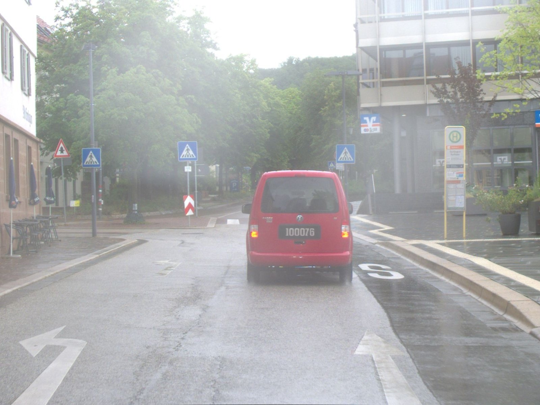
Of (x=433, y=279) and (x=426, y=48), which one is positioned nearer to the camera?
(x=433, y=279)

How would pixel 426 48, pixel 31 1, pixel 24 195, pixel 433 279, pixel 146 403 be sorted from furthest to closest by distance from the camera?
pixel 426 48, pixel 31 1, pixel 24 195, pixel 433 279, pixel 146 403

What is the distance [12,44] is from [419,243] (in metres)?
10.9

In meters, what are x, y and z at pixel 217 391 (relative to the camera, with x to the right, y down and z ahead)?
(-0.39, 1.41, 8.71)

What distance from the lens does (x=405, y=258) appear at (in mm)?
25926

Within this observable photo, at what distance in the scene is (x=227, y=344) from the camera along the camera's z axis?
11327 millimetres

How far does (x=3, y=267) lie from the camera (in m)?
21.3

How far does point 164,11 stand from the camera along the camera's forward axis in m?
60.4

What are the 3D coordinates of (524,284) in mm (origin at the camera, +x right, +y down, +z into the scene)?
(3723, 1190, 16954)

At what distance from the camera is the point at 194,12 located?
6766cm

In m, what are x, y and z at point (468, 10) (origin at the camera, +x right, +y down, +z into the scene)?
(10.63, -10.18, 61.83)

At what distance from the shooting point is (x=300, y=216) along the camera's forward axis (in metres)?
17.9

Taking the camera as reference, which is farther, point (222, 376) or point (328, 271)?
point (328, 271)

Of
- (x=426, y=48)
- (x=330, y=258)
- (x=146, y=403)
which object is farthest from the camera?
(x=426, y=48)

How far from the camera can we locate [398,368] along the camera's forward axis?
10.0 metres

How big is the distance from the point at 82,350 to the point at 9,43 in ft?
59.2

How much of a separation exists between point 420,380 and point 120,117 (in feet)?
119

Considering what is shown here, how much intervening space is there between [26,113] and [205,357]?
20885mm

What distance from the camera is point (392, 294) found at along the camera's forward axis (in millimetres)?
17903

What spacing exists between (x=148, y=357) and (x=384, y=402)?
2902 millimetres

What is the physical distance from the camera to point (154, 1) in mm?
60851

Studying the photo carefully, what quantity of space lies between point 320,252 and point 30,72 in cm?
1558

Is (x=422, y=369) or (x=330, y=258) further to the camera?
(x=330, y=258)
